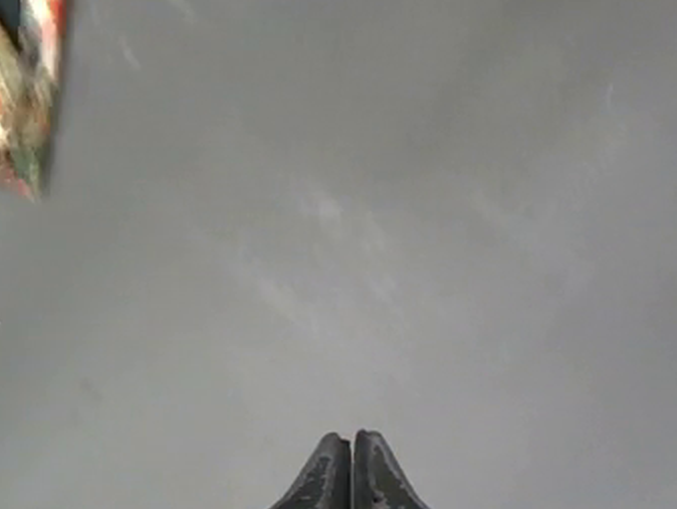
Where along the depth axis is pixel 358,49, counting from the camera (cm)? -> Depth: 18.7 cm.
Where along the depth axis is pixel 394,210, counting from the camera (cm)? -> Depth: 20.3 cm.
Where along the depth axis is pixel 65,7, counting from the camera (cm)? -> Depth: 18.8 cm.
